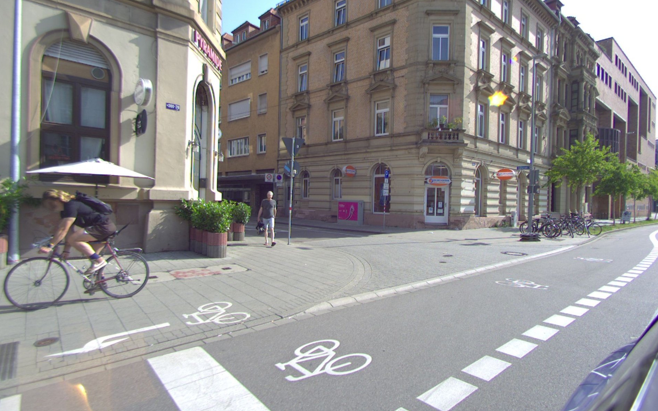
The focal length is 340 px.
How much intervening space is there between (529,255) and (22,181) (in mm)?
12980

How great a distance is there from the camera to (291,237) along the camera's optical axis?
1469 centimetres

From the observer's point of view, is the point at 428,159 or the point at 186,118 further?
the point at 428,159

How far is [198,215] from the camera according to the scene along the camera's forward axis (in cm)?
906

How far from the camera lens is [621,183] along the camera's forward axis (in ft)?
95.0

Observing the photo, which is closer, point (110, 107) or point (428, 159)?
point (110, 107)

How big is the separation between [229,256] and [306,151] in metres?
17.0

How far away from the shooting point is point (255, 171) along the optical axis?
2894 centimetres

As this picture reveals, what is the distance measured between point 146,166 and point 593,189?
4147cm

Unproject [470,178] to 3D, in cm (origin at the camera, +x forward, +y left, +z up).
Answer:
(1981, -815, 150)

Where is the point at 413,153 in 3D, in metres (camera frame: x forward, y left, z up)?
(19.39, -4.75, 2.82)

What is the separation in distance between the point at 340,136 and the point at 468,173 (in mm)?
8543

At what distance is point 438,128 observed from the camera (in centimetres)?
1839

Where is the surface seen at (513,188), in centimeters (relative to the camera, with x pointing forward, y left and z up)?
(2353, -1258, 112)

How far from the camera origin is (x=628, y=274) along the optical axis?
7.66m

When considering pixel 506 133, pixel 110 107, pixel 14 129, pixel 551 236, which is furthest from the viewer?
pixel 506 133

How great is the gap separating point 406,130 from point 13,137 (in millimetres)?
17013

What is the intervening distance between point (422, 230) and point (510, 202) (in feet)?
30.0

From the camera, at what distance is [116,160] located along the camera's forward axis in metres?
8.55

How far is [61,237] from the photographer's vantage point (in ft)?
15.0

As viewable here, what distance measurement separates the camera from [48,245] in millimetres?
4456

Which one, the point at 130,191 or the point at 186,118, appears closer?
the point at 130,191

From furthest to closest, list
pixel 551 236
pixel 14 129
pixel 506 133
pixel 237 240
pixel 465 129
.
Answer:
pixel 506 133 > pixel 465 129 > pixel 551 236 > pixel 237 240 > pixel 14 129
